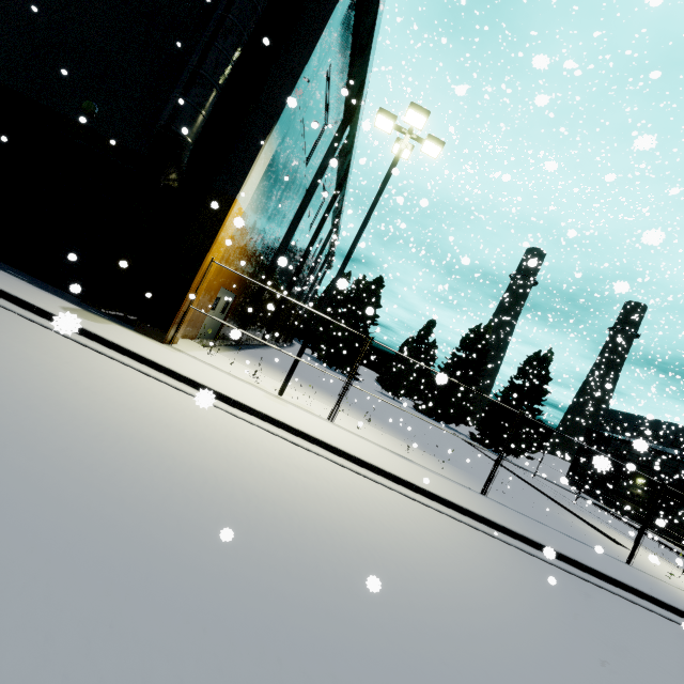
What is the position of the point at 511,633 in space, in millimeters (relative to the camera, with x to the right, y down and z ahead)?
(2293, 3942, 4629)

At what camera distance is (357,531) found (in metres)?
5.32

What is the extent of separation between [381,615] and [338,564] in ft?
2.40

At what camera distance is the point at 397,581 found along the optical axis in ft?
14.8

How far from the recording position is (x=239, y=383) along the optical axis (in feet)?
33.6

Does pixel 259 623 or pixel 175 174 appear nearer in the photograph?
pixel 259 623

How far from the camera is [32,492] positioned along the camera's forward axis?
3.12 meters

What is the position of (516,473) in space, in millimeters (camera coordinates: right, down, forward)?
(12127, 9160, 23734)

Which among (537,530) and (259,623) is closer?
(259,623)

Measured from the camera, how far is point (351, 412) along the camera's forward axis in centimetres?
1622

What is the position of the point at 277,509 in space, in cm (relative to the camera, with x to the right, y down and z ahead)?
(-91, 236, 483)

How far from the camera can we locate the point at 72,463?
375cm

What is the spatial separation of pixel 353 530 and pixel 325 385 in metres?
16.8

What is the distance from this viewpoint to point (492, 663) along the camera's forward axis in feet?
12.6

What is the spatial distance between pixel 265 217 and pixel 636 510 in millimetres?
45111

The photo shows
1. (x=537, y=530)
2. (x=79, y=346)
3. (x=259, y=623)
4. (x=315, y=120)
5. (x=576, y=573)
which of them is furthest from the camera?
(x=315, y=120)

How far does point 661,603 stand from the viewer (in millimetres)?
9031

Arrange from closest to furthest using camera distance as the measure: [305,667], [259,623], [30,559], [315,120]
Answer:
[30,559]
[305,667]
[259,623]
[315,120]

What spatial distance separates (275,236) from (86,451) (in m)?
16.3

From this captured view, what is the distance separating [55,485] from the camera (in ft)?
10.9

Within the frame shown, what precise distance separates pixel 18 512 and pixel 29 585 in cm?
79

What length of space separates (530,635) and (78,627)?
5.55 m
